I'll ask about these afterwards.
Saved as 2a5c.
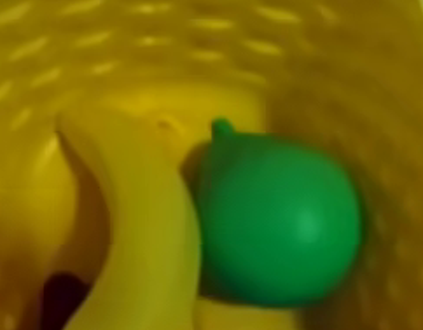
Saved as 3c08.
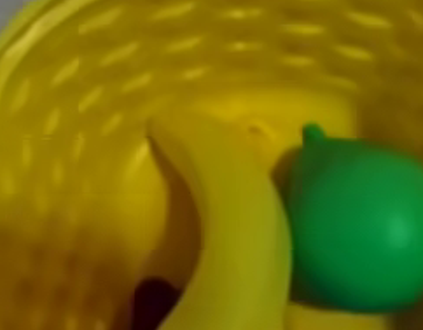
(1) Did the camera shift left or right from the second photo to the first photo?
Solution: right
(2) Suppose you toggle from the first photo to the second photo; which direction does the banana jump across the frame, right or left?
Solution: right
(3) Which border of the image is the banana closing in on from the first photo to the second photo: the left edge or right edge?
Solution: right edge
